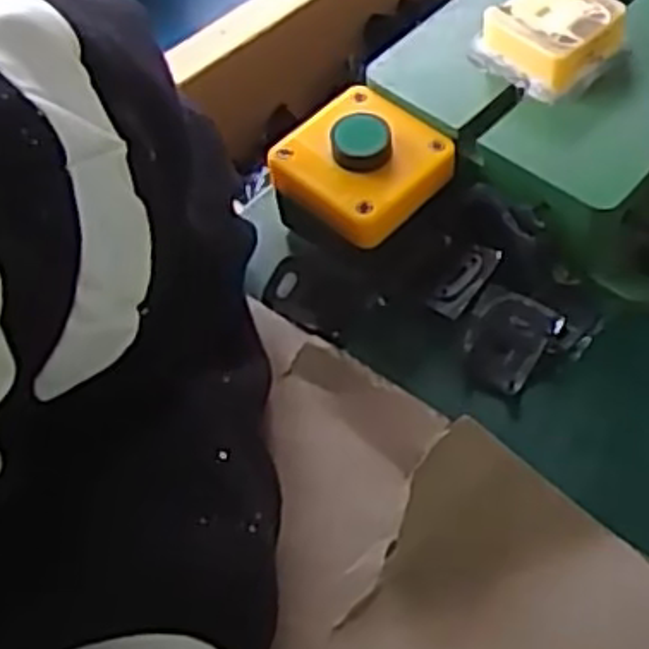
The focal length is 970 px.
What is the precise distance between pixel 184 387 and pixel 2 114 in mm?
156

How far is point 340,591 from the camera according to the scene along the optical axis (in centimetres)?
39.3

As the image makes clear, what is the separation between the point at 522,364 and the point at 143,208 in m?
0.231

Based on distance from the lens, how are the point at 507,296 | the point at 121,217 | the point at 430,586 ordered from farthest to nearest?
the point at 507,296 → the point at 430,586 → the point at 121,217

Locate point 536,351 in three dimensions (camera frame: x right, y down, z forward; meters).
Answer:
(0.097, 0.012, 0.439)

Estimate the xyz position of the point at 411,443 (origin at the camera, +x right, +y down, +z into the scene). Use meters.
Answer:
(0.038, 0.050, 0.420)

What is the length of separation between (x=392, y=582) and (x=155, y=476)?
0.353 feet

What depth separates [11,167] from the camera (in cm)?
22.4

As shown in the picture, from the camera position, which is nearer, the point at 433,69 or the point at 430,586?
the point at 430,586

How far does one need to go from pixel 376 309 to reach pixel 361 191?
5.9 centimetres

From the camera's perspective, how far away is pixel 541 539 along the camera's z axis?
38.3 cm

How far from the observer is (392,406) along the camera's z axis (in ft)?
1.406

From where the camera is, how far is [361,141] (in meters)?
0.456

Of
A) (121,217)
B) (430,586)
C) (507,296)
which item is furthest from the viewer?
(507,296)

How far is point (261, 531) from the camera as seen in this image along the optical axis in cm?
35.6

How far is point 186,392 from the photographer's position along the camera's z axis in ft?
1.191

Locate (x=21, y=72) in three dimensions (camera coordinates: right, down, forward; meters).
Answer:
(-0.070, -0.060, 0.237)

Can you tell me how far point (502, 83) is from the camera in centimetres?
47.1

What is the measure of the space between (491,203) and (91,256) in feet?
0.809

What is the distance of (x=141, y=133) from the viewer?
261 millimetres

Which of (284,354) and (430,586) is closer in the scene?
(430,586)

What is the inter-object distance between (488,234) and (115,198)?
0.784 feet

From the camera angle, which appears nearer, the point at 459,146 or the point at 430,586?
the point at 430,586
